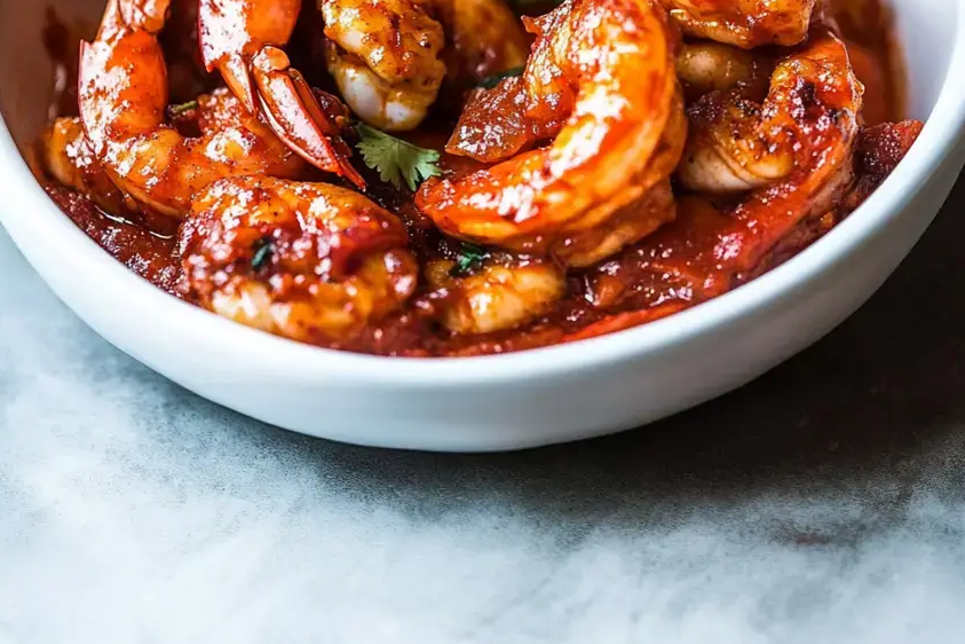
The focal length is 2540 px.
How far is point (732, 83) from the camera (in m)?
0.376
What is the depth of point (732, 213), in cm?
36.7
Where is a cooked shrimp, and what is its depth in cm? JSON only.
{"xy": [274, 9], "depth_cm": 37.9}
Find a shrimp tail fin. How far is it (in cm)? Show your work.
Location: (298, 116)
Opposite edges: (254, 55), (360, 187)
Size in the image = √((360 - 254)² + (187 - 55)²) = 169 px
True size ≈ 2.5 cm
Distance from the camera = focal length · true size / size in the image = 2540 · 2.5 / 169 = 37.6 cm
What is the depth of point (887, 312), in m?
0.406
